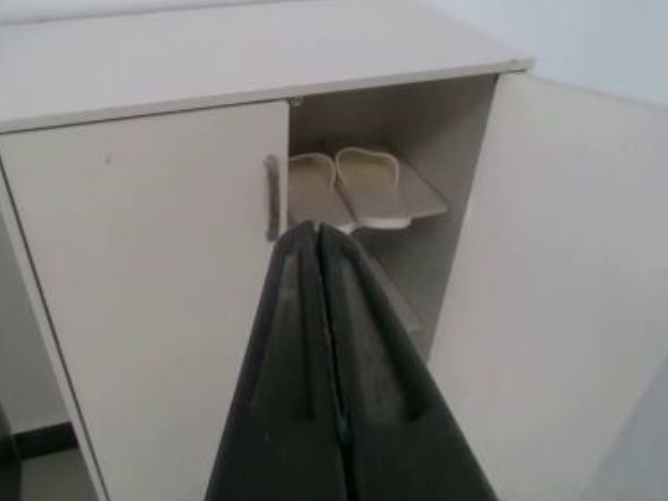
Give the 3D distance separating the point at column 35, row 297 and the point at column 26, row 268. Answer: About 1.3 in apart.
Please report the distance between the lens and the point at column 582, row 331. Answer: Estimated at 27.2 in.
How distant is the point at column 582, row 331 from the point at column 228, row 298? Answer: It comes to 15.2 in.
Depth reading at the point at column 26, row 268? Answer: The point at column 26, row 268 sits about 20.4 in away.
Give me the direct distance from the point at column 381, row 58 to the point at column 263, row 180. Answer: It comes to 6.4 in.
